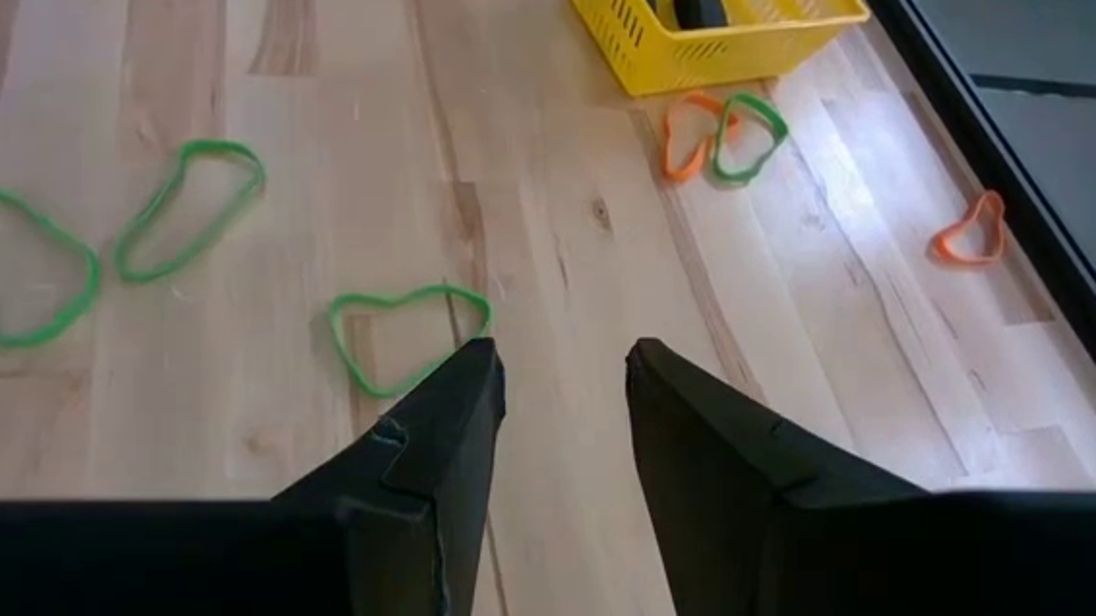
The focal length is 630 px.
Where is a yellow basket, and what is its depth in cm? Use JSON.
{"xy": [791, 2], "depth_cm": 39.5}
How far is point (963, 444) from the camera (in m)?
0.30
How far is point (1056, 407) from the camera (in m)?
0.33
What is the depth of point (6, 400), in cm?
21.0
